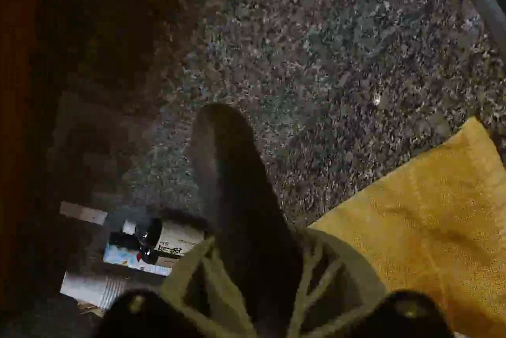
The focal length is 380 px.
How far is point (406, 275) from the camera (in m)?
0.36
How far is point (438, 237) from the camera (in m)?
0.35
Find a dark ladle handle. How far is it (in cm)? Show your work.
Pixel: (259, 253)
Edges: (217, 245), (284, 218)
Size in the image = √((284 − 217)² + (245 − 218)²) = 72 px
Actual size ≈ 1.8 cm
Depth = focal length × actual size / size in the image = 380 × 1.8 / 72 = 9.5 cm
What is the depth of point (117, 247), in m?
0.93
